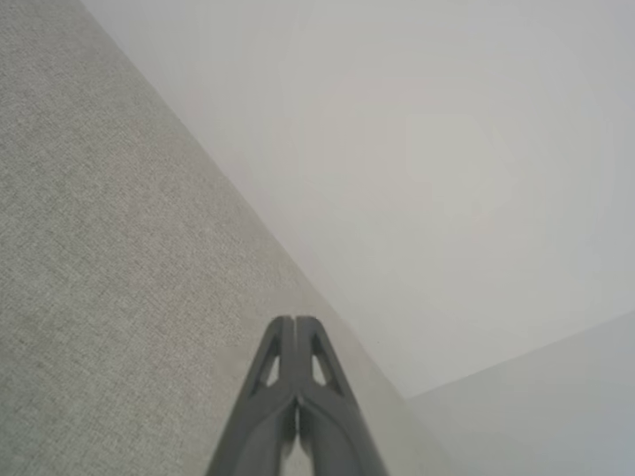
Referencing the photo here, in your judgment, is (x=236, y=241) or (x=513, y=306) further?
(x=513, y=306)

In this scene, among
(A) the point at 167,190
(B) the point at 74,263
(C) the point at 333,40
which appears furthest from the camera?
(C) the point at 333,40

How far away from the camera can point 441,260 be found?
0.703 m

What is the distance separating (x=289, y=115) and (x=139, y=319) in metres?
0.438

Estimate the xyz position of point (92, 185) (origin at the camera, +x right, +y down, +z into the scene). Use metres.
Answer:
(-0.127, -0.030, 0.241)

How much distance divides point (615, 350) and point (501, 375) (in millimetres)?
199

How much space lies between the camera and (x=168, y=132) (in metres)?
0.365

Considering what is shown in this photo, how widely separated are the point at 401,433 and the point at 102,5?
0.627 metres

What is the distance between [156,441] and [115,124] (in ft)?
0.690

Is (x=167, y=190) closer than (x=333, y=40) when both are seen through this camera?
Yes

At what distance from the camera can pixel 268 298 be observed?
13.80 inches

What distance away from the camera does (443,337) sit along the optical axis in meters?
0.785

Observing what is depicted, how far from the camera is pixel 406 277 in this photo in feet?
2.384

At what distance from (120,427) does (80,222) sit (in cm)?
10.5

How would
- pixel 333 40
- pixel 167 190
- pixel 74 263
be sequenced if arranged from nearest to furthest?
pixel 74 263 → pixel 167 190 → pixel 333 40

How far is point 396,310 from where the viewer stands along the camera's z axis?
762mm

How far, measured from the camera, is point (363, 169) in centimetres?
63.6

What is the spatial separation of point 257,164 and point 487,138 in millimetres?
321

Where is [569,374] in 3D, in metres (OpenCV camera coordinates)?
(0.473, 0.255, 0.808)

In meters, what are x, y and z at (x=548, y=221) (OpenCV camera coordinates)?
(0.344, -0.025, 0.653)

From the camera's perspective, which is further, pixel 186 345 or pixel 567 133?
pixel 567 133

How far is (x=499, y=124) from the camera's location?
0.584 m

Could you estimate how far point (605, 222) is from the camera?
0.645m
